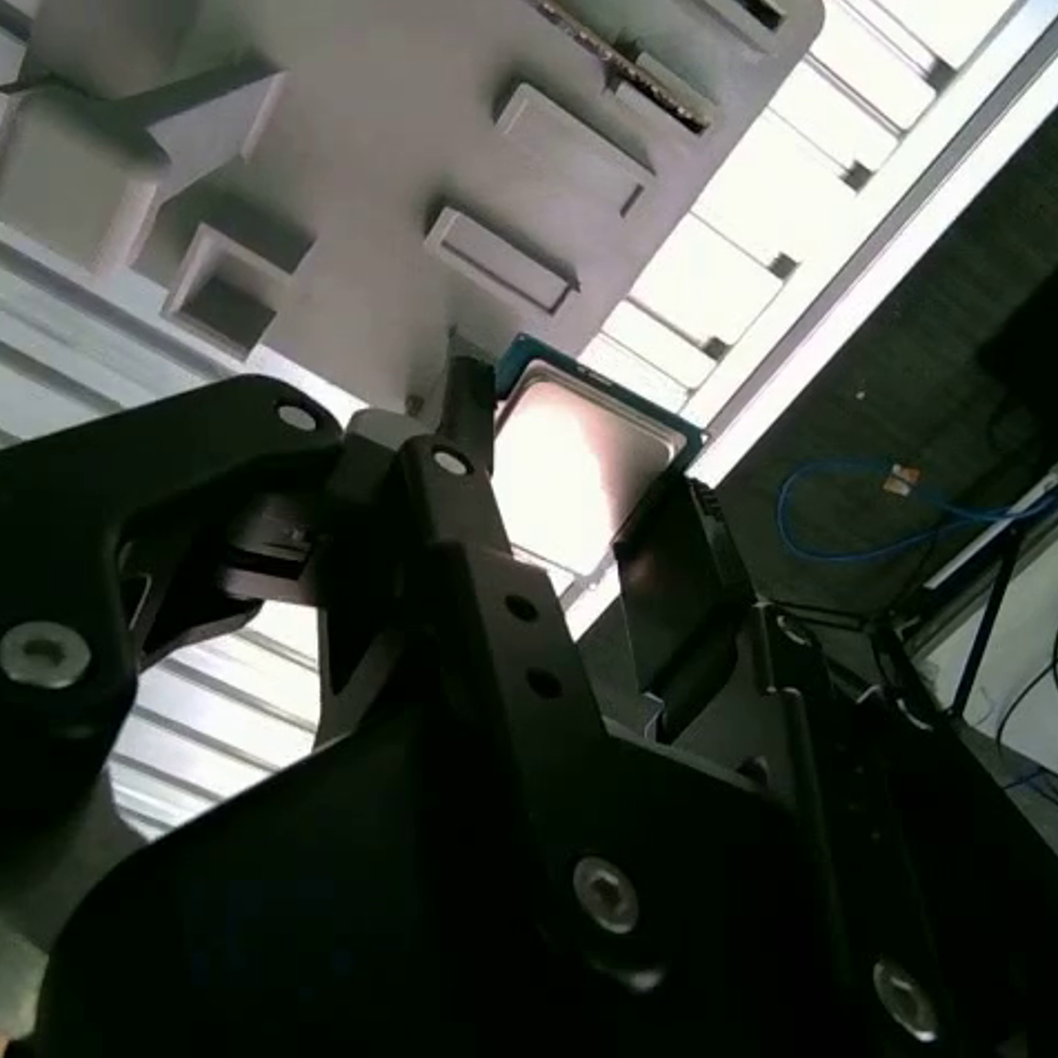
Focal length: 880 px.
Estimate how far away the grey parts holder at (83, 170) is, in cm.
19.1
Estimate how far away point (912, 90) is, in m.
0.302
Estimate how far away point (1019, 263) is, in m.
1.182
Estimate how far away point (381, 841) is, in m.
0.068
